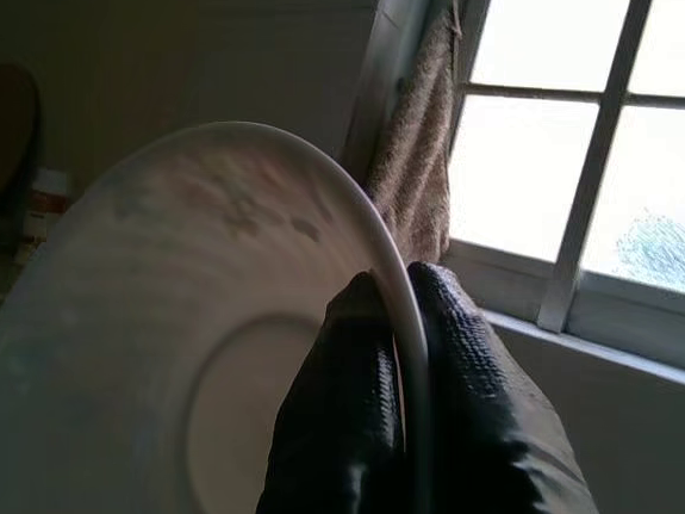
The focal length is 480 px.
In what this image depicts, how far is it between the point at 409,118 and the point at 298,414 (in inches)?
18.39

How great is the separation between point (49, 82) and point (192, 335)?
2.911ft

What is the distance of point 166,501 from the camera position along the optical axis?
5.67 inches

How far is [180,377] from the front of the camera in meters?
0.155

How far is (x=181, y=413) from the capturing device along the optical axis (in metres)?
0.154

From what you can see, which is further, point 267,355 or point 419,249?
point 419,249

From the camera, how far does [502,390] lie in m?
0.061

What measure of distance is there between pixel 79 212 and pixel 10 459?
0.070 meters

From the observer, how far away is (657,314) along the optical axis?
1.497 feet

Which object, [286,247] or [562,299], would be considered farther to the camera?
[562,299]

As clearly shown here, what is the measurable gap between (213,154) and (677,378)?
0.389 metres

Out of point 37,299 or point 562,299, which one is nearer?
point 37,299

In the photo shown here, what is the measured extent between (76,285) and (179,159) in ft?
0.172

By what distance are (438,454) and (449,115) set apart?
0.505 m

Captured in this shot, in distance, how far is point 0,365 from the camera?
135 mm

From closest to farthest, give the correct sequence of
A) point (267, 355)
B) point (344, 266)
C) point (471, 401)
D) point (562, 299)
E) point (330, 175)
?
point (471, 401), point (330, 175), point (344, 266), point (267, 355), point (562, 299)

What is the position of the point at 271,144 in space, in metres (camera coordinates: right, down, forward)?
(-0.015, -0.024, 0.103)

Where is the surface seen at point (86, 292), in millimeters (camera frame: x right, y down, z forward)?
(-75, 10, 142)

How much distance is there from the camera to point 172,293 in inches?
5.91

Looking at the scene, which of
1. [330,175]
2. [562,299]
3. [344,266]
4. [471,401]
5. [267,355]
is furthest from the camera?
[562,299]

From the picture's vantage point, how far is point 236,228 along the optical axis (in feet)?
0.452

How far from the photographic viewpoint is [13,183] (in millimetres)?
861

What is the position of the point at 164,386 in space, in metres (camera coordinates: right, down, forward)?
(-0.056, 0.041, 0.154)
